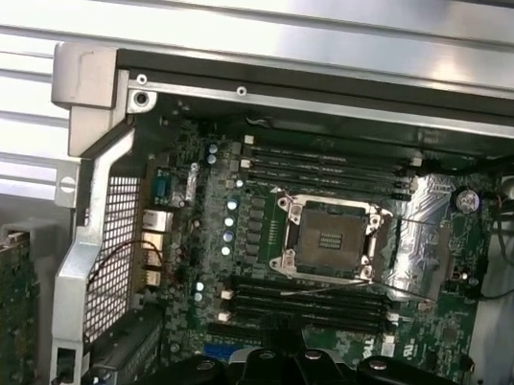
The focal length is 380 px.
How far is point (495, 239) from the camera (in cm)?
33.8
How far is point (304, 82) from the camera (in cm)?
18.3
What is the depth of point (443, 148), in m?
0.305
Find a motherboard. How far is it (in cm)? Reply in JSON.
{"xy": [319, 230], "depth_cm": 33.6}
